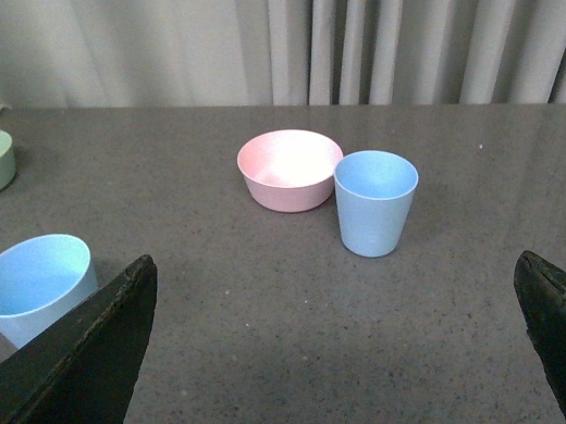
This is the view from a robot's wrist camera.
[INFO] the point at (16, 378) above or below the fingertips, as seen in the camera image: Below
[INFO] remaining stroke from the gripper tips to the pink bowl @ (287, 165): 39.9 cm
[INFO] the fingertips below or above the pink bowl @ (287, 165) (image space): Below
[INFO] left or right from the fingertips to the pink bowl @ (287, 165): Left
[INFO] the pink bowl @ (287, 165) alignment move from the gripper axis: Left: 2.3 cm / down: 20.2 cm
